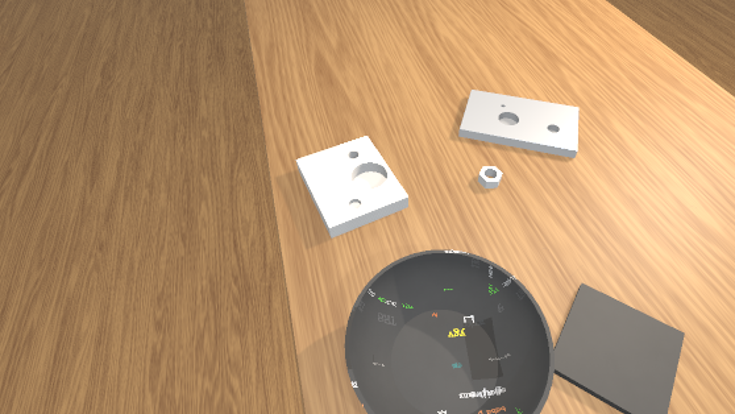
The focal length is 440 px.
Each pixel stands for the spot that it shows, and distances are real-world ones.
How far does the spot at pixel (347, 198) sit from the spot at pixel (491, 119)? 24.2 centimeters
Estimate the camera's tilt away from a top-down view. 39 deg
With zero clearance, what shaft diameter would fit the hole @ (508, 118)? 2.9 centimeters
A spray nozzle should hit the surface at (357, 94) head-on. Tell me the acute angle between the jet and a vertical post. 0 deg
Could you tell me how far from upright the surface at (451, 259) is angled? 17 deg
